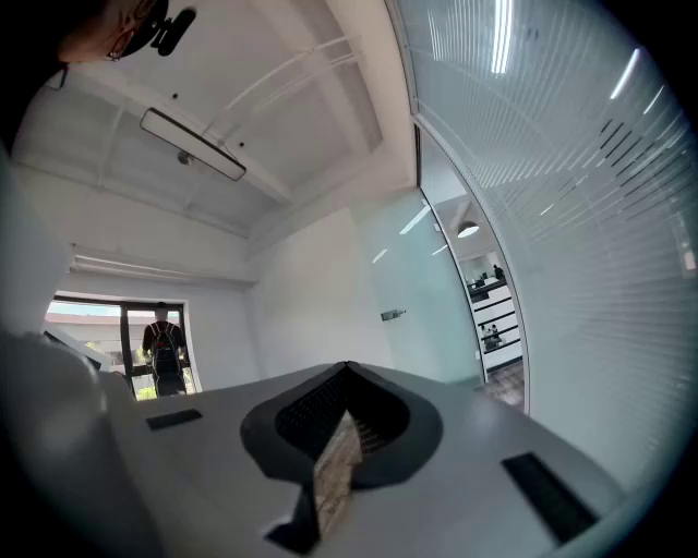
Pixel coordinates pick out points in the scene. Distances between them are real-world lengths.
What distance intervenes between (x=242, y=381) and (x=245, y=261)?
2.078 m

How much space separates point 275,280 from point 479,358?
9.176 feet

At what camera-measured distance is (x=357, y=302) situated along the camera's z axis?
193.3 centimetres

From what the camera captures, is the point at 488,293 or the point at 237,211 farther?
the point at 237,211

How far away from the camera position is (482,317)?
62.33 inches

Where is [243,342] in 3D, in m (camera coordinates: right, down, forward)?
(-1.755, 1.052, 2.384)

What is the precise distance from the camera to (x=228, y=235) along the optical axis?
2555mm

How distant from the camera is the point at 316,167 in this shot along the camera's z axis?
232.1 centimetres

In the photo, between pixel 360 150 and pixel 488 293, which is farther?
pixel 360 150

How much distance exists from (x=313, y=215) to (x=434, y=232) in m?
1.728

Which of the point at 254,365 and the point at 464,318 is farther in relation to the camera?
the point at 254,365

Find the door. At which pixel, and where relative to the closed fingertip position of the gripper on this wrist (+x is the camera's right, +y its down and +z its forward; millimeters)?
(420, 305), offset (730, 208, 1467)

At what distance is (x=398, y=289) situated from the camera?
1666 millimetres

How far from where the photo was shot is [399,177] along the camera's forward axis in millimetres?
2004

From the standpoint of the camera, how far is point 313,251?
2219mm

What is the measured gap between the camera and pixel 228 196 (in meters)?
2.102

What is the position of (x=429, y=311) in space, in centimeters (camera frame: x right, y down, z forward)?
(80.5, 31.4, 153.9)

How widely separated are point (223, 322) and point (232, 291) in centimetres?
56.5
